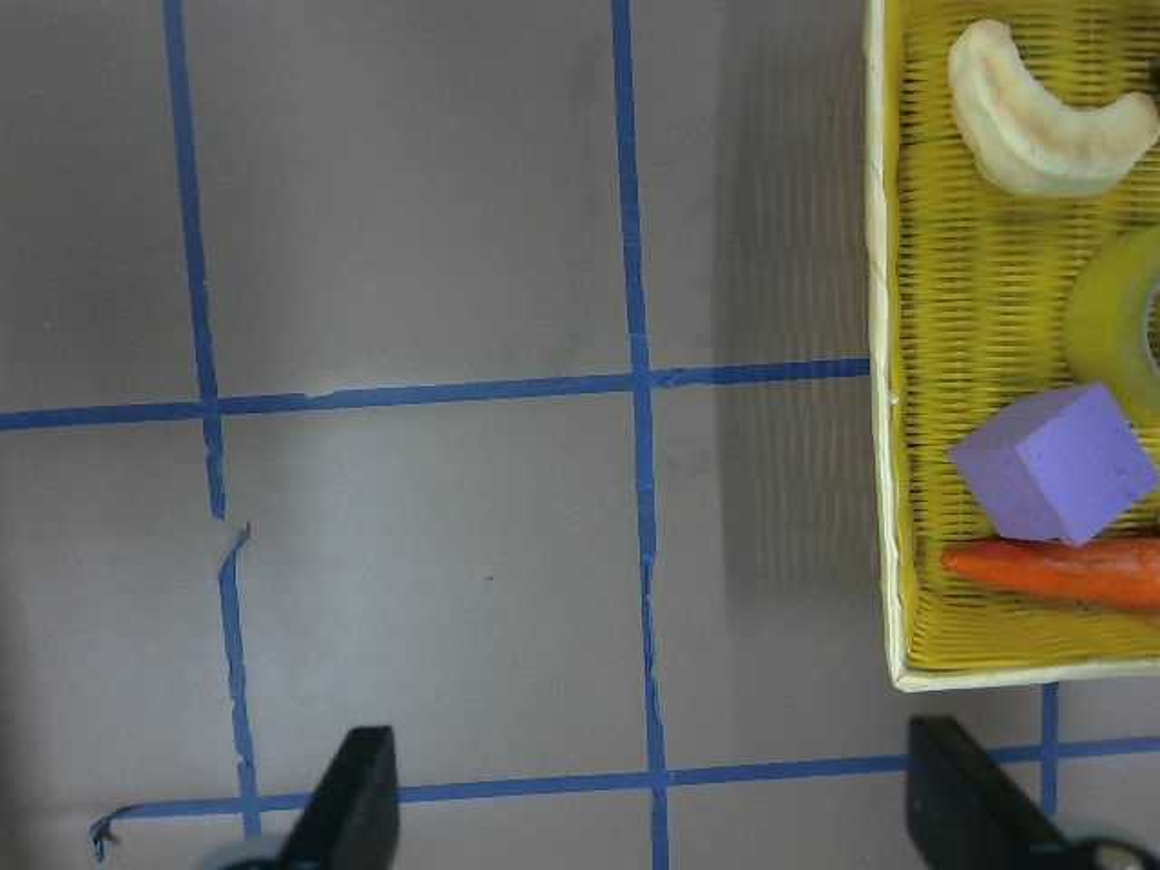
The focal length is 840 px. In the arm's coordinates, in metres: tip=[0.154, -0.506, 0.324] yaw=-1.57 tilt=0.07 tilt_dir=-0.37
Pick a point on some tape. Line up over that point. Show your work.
Tape: at (1117, 285)
Where the gripper would land: (597, 515)
Error right in the picture ≈ 0.267 m
Error up in the picture ≈ 0.119 m
Picture right, in the arm's axes = (cos(yaw), sin(yaw)) = (cos(-1.57), sin(-1.57)) = (0.001, -1.000)
Picture up, in the arm's axes = (-sin(yaw), cos(yaw)) = (1.000, 0.001)
Move = error right × picture right + error up × picture up = 0.267 × (0.001, -1.000) + 0.119 × (1.000, 0.001) = (0.119, -0.267) m
New position = tip + move = (0.154, -0.506) + (0.119, -0.267) = (0.273, -0.773) m
Length of the move = √(0.119² + (-0.267)²) = 0.292 m
Lined up to begin with (within 0.02 m)? 0.292 ≥ 0.02, so no
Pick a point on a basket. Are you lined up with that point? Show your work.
Basket: at (976, 263)
Where the gripper would land: (597, 515)
Error right in the picture ≈ 0.212 m
Error up in the picture ≈ 0.137 m
Picture right, in the arm's axes = (cos(yaw), sin(yaw)) = (cos(-1.57), sin(-1.57)) = (0.001, -1.000)
Picture up, in the arm's axes = (-sin(yaw), cos(yaw)) = (1.000, 0.001)
Move = error right × picture right + error up × picture up = 0.212 × (0.001, -1.000) + 0.137 × (1.000, 0.001) = (0.137, -0.212) m
New position = tip + move = (0.154, -0.506) + (0.137, -0.212) = (0.291, -0.718) m
Length of the move = √(0.137² + (-0.212)²) = 0.252 m
Lined up (within 0.02 m)? 0.252 ≥ 0.02, so no
